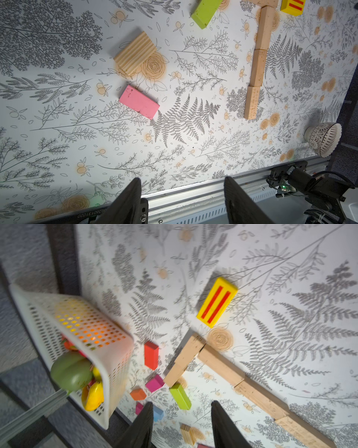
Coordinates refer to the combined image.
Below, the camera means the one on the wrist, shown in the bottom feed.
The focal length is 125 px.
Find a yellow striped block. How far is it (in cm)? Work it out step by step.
Position in the image: (216, 302)
Edges: (207, 296), (226, 308)
Apparent size = √((226 − 207)² + (308 − 296)²) = 22 px
True size ≈ 2.8 cm
Distance = focal length × true size / apparent size = 125 × 2.8 / 22 = 15.9 cm
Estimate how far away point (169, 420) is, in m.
0.400
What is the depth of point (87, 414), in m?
0.582
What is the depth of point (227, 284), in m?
0.147
